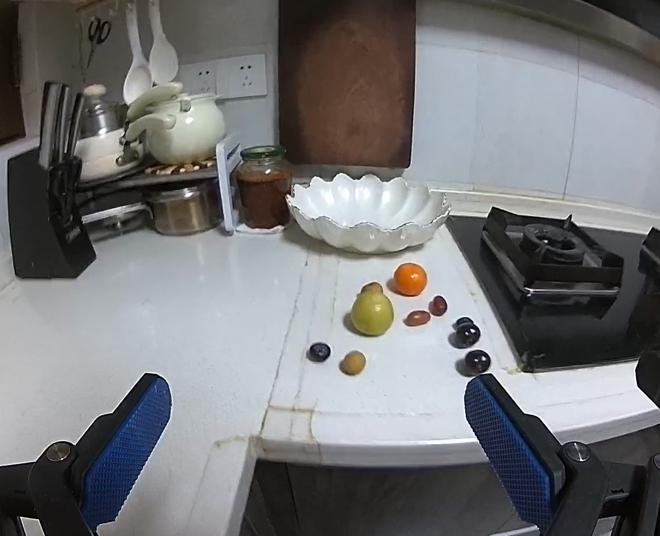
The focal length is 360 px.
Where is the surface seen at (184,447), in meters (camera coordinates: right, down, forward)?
(-0.124, 0.154, 0.260)

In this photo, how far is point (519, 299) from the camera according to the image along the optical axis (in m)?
0.446

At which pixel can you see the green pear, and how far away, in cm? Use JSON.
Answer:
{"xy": [371, 313], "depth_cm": 38.1}

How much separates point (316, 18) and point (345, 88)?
0.518ft

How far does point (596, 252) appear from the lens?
471 mm

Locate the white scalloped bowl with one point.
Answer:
(368, 214)

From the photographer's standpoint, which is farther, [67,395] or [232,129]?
[232,129]

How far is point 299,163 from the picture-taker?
0.719 m

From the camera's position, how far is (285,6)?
561 mm

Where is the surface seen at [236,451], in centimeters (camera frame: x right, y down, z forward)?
(-7.7, 15.3, 26.2)

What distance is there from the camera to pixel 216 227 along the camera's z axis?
2.230ft

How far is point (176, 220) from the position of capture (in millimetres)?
628

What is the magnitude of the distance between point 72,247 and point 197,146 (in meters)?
0.290

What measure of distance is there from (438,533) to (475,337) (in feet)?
1.149

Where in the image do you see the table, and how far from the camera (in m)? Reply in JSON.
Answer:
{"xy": [147, 310], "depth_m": 0.436}

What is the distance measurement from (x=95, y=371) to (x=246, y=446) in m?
0.206

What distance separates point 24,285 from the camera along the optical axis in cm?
48.5

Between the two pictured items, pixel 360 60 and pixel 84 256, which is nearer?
pixel 84 256

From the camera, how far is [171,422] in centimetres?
28.3

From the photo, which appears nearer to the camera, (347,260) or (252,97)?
(347,260)
